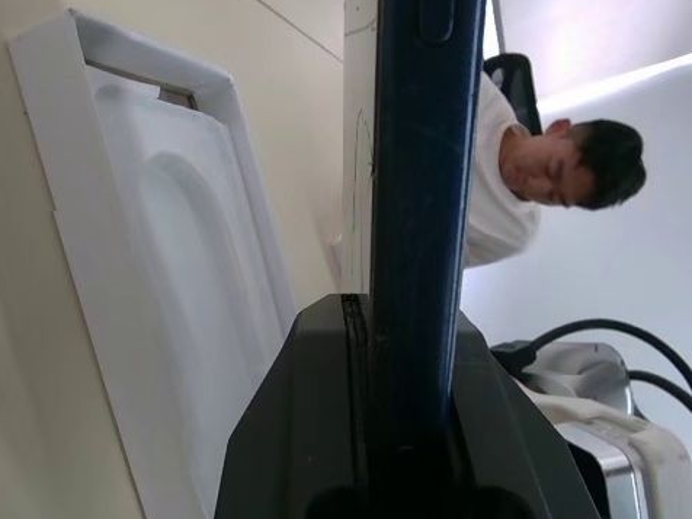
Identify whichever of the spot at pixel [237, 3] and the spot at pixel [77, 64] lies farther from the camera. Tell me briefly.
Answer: The farther one is the spot at pixel [237, 3].
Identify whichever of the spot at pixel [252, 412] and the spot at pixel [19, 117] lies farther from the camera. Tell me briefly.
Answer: The farther one is the spot at pixel [19, 117].
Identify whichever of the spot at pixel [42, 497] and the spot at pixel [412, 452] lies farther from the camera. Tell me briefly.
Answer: The farther one is the spot at pixel [42, 497].
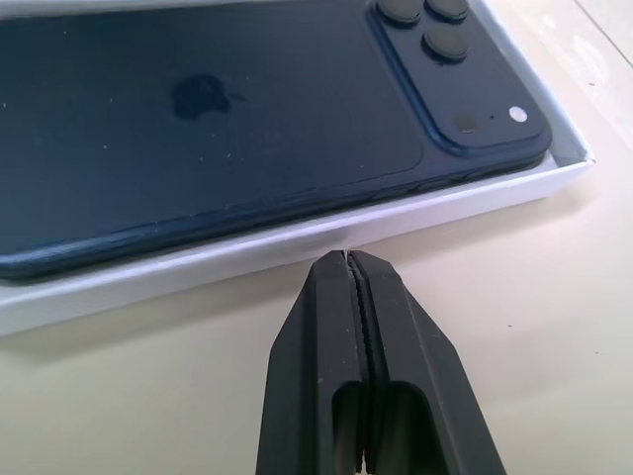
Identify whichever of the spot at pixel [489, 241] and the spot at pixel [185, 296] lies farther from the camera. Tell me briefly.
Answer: The farther one is the spot at pixel [489, 241].
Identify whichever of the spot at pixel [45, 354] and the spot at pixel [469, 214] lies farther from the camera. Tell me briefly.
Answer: The farther one is the spot at pixel [469, 214].
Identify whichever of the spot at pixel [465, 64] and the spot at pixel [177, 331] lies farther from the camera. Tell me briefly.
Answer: The farther one is the spot at pixel [465, 64].
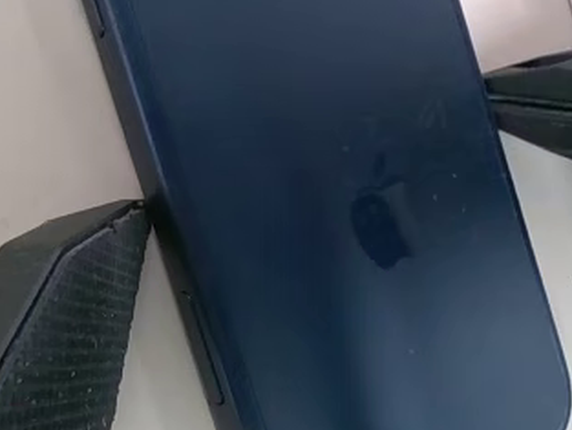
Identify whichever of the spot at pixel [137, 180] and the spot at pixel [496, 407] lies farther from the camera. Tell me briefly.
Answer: The farther one is the spot at pixel [496, 407].
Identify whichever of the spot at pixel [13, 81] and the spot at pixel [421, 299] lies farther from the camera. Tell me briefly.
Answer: The farther one is the spot at pixel [421, 299].
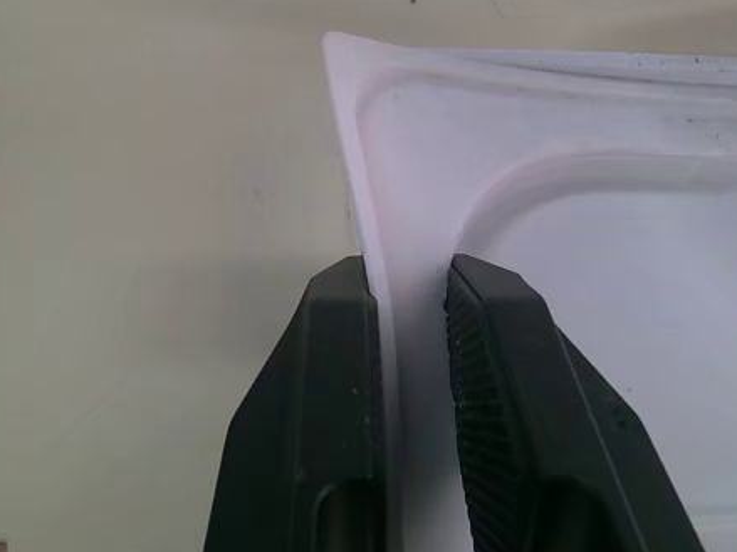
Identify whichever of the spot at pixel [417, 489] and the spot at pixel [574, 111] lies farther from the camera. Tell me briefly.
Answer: The farther one is the spot at pixel [574, 111].
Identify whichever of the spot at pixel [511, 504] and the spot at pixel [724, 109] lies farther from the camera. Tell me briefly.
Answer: The farther one is the spot at pixel [724, 109].
